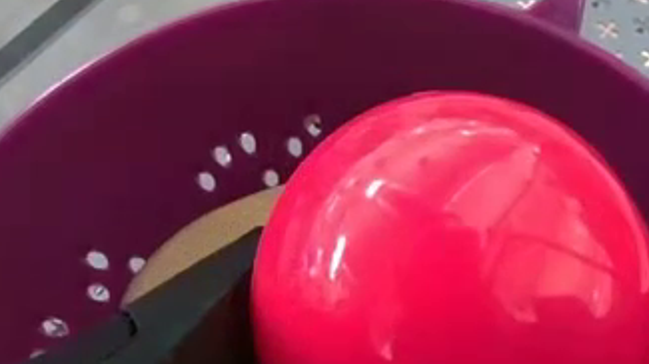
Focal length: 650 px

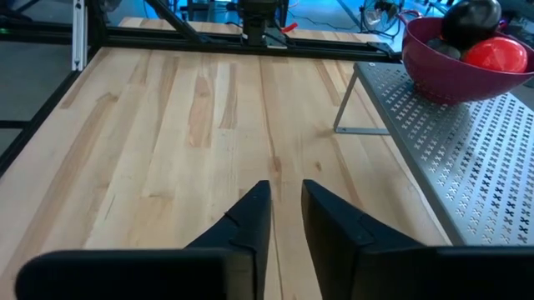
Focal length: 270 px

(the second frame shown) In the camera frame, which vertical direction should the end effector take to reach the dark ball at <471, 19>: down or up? up
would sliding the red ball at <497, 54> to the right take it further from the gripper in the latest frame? Yes
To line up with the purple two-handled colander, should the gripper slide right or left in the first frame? left
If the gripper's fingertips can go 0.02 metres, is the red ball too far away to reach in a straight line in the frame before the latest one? Yes
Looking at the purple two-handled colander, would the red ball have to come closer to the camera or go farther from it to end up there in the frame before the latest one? farther
